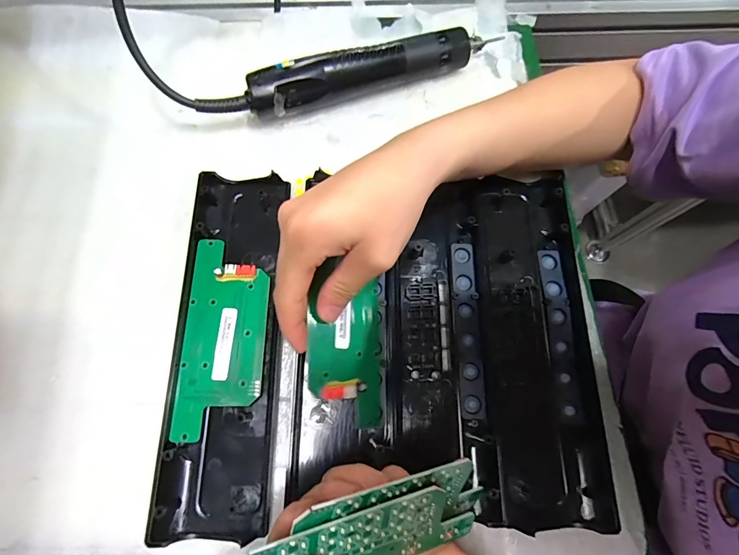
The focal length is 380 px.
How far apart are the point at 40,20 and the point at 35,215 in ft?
0.633

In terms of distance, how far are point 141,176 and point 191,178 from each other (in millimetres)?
40

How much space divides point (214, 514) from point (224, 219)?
20.3 centimetres

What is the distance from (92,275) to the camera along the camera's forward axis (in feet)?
0.938

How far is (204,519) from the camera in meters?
0.234

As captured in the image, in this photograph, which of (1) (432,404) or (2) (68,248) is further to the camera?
(2) (68,248)

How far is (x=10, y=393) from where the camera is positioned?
26.2cm

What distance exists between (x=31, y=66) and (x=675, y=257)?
147.3cm

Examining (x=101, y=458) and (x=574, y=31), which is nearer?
(x=101, y=458)

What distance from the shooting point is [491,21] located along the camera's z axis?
1.238ft

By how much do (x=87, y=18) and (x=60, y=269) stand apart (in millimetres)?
240

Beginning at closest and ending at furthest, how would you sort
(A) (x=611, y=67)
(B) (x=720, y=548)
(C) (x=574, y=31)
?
(B) (x=720, y=548), (A) (x=611, y=67), (C) (x=574, y=31)

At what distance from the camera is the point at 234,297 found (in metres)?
0.270

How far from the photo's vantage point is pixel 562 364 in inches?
10.61

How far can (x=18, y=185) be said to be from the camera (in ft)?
0.968

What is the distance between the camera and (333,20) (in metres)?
0.367

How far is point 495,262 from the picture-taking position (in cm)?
29.1

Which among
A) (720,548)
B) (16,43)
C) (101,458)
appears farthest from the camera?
(16,43)

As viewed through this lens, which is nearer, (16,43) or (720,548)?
(720,548)

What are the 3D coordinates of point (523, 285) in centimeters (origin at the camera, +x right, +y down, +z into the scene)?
(11.8, 0.6, 28.8)

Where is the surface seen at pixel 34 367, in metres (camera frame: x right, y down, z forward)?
(-0.237, 0.064, 0.267)

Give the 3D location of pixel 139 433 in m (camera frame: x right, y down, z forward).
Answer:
(-0.155, 0.105, 0.253)

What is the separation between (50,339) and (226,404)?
0.144m
